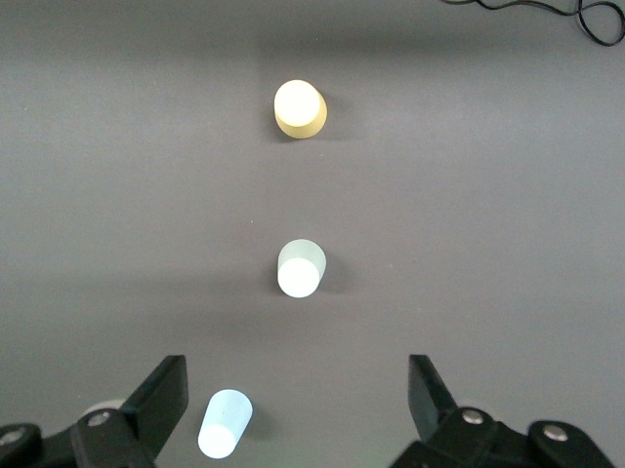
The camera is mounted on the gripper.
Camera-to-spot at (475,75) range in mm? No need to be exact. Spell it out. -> five hundred forty-one millimetres
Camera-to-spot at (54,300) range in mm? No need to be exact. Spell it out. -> six hundred eighteen millimetres
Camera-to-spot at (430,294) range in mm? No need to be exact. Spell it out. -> six hundred two millimetres
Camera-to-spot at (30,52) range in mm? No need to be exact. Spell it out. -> five hundred forty-eight millimetres
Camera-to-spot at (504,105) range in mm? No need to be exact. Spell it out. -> five hundred forty-seven millimetres
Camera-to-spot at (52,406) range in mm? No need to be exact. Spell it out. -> six hundred fifty-four millimetres
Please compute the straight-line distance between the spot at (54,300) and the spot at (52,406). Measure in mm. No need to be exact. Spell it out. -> one hundred ninety-six millimetres
